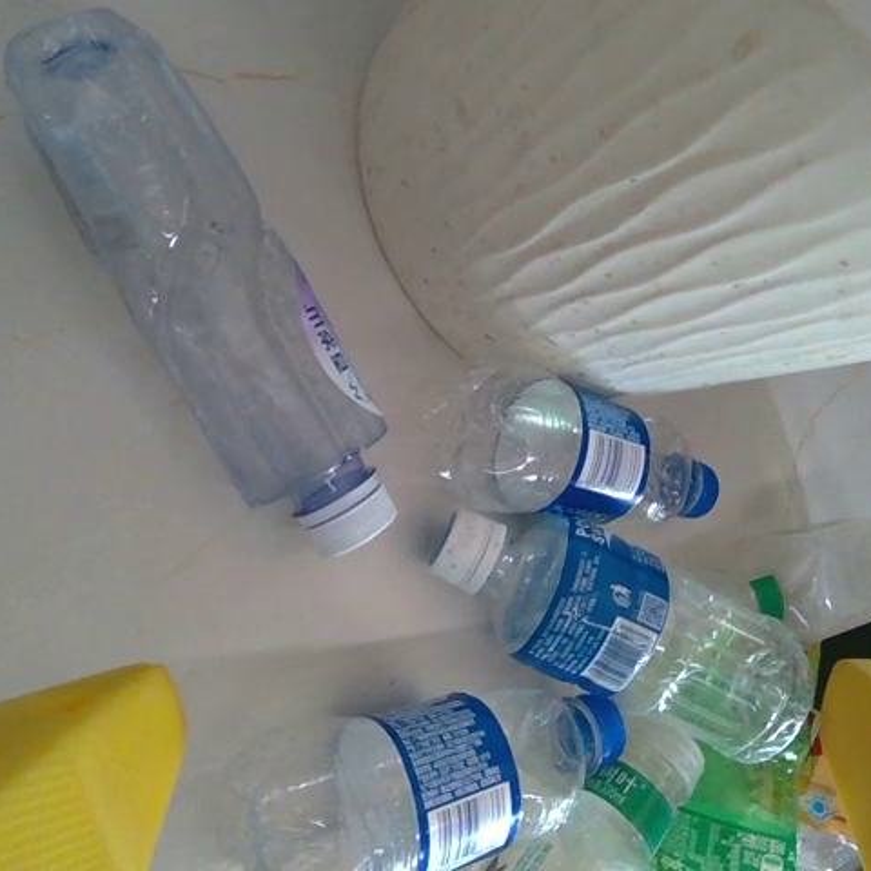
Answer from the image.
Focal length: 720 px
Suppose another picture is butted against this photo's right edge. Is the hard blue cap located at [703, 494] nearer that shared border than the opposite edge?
Yes.
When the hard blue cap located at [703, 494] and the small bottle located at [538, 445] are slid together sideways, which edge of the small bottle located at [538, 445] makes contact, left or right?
Right.
